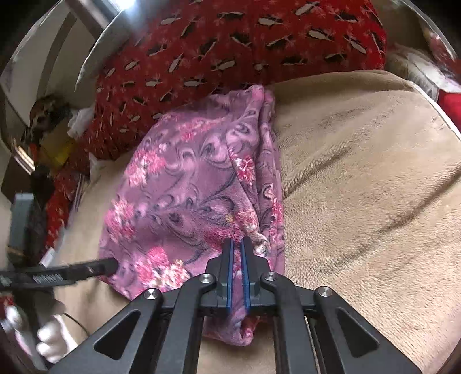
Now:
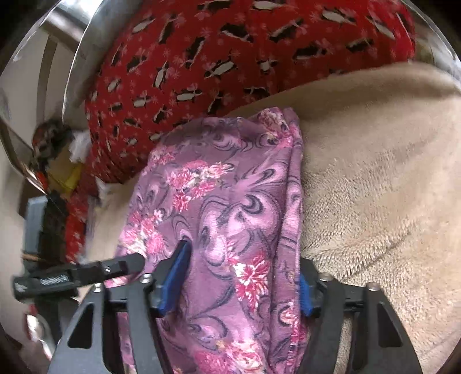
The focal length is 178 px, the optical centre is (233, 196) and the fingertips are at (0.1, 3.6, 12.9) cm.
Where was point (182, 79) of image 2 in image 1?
[192, 68]
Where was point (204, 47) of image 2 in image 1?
[215, 47]
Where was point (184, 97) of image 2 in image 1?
[190, 83]
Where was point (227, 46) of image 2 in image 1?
[232, 48]
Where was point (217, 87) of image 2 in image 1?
[219, 79]
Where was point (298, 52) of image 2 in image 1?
[285, 60]
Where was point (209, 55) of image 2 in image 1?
[218, 53]
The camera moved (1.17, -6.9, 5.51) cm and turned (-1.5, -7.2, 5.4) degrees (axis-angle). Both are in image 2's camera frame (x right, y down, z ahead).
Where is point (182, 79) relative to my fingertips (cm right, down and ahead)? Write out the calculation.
Same point in image 1: (192, 68)
Lens distortion: too large to triangulate
Depth ≈ 23.5 cm
Right of the camera ≈ -8.3 cm
Down from the camera ≈ -19.2 cm
Offset = (right, down, depth) - fingertips = (-8.3, -19.2, 23.5) - (0.1, 3.6, 12.9) = (-8.4, -22.8, 10.6) cm
If I closed now, would that point be between the fingertips? no
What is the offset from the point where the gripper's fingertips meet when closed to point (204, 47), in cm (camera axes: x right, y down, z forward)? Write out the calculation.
Same point in image 1: (215, 47)
Lens distortion: too large to triangulate
Depth ≈ 18.6 cm
Right of the camera ≈ -4.2 cm
Down from the camera ≈ -21.4 cm
Offset = (right, down, depth) - fingertips = (-4.2, -21.4, 18.6) - (0.1, 3.6, 12.9) = (-4.3, -25.0, 5.7) cm
If I closed now, would that point be between the fingertips? no
